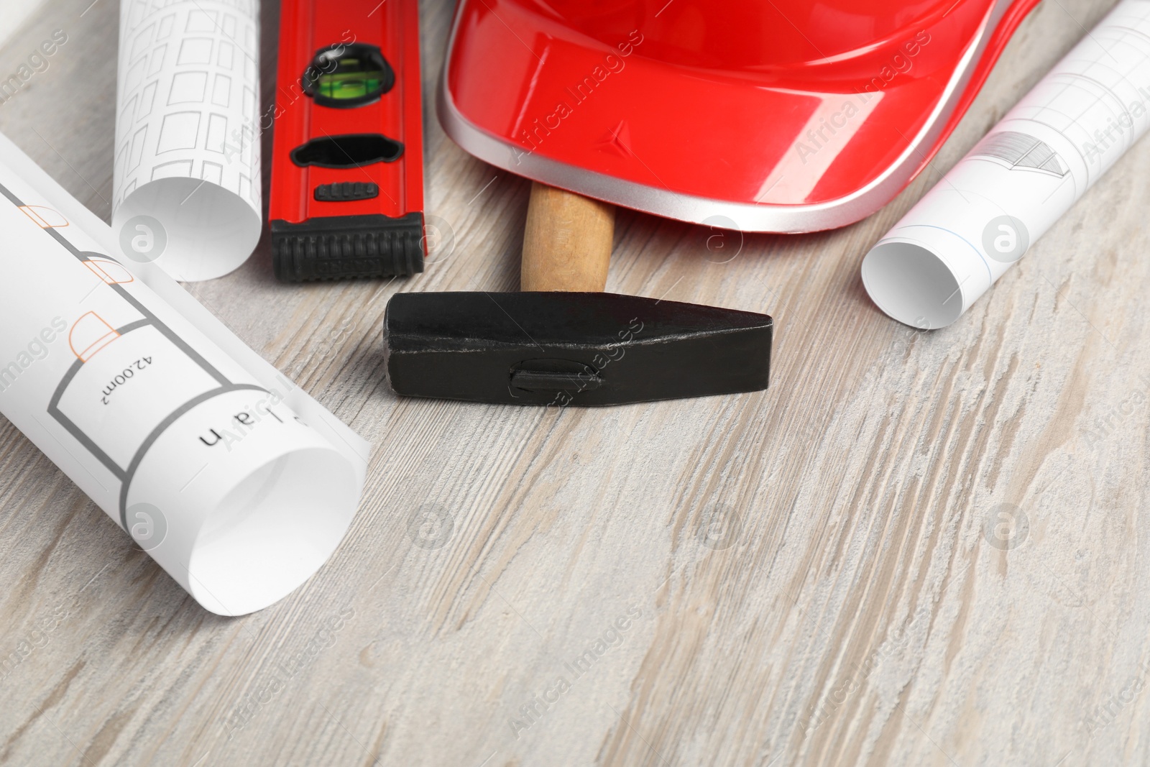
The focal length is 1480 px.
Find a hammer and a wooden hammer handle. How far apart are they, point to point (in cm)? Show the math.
Hammer: at (571, 330), depth ≈ 42.8 cm
Wooden hammer handle: at (566, 241), depth ≈ 46.2 cm
Offset in the image plane ≈ 2.9 cm
Depth offset = 46.2 − 42.8 = 3.4 cm
Distance = √(offset in the image plane² + depth offset²) = √(2.9² + 3.4²) = 4.5 cm
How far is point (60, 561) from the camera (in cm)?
42.0
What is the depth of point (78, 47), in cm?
54.8
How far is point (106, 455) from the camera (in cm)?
39.0
